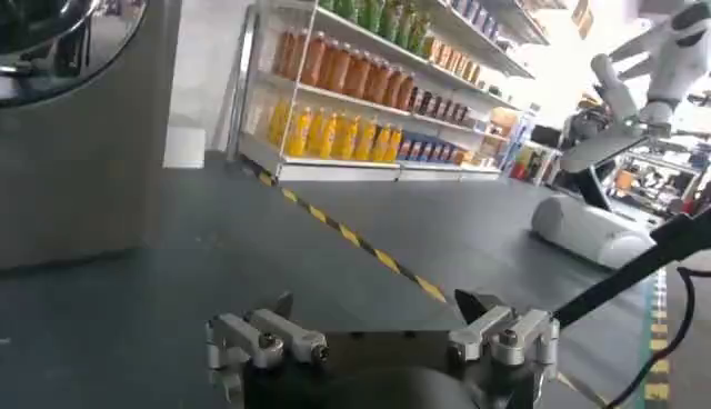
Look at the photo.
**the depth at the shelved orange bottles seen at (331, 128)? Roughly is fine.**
1.9m

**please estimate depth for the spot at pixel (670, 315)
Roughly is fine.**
1.6m

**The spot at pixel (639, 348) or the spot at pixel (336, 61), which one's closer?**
The spot at pixel (639, 348)

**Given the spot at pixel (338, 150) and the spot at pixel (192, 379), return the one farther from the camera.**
The spot at pixel (338, 150)

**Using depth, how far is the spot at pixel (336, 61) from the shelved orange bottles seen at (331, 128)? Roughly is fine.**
0.3m

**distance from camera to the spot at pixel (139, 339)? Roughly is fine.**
0.6m

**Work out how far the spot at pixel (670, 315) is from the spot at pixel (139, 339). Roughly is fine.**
2.0m

